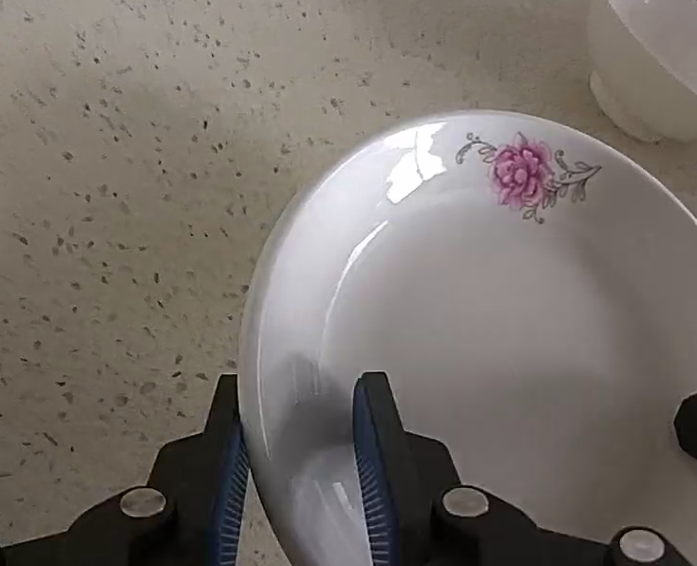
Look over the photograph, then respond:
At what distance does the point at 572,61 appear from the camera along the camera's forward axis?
287 millimetres

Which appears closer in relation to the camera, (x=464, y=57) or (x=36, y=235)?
(x=36, y=235)

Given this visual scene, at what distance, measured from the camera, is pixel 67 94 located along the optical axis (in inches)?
7.22

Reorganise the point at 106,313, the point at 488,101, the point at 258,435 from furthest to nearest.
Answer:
the point at 488,101 > the point at 106,313 > the point at 258,435

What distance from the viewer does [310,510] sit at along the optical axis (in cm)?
10.9

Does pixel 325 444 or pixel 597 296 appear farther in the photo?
pixel 597 296

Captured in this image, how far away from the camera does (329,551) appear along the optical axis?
0.105 m

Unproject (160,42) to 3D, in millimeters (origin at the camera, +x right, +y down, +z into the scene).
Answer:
(-73, -94, 206)

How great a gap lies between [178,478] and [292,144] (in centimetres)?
14.3

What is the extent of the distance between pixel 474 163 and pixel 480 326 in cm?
4.6

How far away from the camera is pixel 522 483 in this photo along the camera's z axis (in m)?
0.144

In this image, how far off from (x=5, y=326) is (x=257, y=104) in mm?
119

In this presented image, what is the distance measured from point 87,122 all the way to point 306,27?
10.5 centimetres

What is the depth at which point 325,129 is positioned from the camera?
212 mm

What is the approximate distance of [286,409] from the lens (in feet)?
0.384

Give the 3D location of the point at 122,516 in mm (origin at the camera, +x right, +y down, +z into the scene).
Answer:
(-31, 34, 74)

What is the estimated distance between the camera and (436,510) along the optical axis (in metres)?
0.079

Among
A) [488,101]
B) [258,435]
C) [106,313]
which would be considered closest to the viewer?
[258,435]

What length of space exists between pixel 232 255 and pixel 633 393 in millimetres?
130

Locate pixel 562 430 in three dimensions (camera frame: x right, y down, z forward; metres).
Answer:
(0.060, 0.042, 0.153)

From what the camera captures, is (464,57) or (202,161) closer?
(202,161)

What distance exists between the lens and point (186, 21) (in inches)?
8.46
